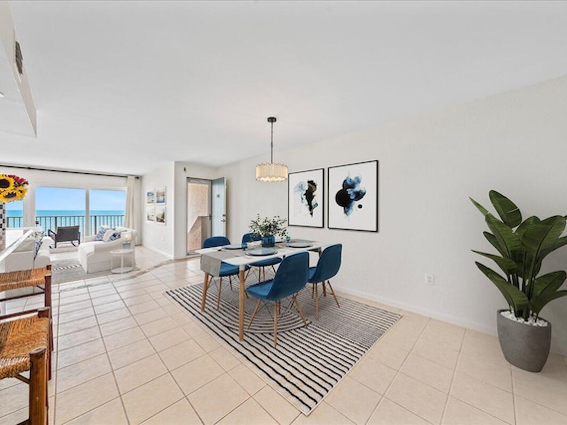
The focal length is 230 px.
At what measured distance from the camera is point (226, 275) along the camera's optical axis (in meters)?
2.85

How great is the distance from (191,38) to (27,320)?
6.35 ft

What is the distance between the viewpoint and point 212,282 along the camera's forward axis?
3.97 meters

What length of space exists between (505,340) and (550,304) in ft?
1.93

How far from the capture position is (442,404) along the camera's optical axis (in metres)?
1.55

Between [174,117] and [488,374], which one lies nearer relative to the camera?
[488,374]

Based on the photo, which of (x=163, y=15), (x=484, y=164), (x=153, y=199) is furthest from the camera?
(x=153, y=199)

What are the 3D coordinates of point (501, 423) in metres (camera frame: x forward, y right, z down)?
(1.41, 1.30, 1.26)

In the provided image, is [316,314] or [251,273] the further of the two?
[251,273]

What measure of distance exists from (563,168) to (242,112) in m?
3.05

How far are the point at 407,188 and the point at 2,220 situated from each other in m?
4.24

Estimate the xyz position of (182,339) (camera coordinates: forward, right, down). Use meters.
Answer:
(2.26, -0.98, 1.24)

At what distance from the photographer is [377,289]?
318cm

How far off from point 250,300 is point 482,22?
3398 mm

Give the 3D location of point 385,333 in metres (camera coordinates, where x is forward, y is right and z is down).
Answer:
(2.39, 1.03, 1.23)

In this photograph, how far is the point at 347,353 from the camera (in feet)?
6.76

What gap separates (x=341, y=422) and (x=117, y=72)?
9.93ft

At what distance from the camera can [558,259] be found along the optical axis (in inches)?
79.7

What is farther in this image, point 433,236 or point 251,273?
point 251,273

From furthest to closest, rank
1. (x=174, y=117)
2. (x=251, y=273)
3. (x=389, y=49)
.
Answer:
(x=251, y=273) > (x=174, y=117) > (x=389, y=49)

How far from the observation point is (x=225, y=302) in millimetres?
3140

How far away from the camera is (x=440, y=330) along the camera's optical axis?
243 centimetres

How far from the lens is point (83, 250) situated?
4830mm
